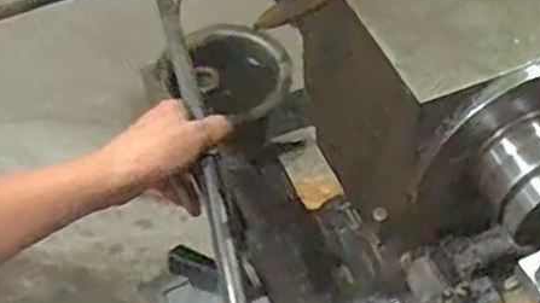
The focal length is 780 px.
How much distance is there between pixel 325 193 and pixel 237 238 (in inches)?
3.79

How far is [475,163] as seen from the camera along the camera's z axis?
1.628ft

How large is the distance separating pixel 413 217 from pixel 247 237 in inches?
9.58

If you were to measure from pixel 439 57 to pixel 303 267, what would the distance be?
317 mm

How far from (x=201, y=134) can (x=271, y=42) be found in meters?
0.23

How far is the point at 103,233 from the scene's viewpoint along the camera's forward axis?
1677 mm

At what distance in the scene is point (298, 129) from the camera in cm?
78.8

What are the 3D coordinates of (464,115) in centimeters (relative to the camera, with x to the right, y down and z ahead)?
(11.7, -2.2, 46.2)

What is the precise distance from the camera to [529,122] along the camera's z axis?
482 mm

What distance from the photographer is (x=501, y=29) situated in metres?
0.48

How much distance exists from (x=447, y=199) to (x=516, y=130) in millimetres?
84

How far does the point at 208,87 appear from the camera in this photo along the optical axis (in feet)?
2.70

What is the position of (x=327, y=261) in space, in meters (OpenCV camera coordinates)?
(0.055, 0.103, 0.733)

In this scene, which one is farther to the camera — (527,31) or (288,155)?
(288,155)

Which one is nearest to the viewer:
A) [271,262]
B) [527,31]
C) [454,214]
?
[527,31]

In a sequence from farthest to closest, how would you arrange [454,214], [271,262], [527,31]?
1. [271,262]
2. [454,214]
3. [527,31]

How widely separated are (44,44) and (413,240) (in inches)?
42.63

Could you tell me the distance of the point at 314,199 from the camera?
2.496 ft

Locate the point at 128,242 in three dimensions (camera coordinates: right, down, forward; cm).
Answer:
(-28.4, 18.6, 167.8)

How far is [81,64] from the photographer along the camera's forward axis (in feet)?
5.10

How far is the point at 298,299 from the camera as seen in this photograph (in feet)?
2.38

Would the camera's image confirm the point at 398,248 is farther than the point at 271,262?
No
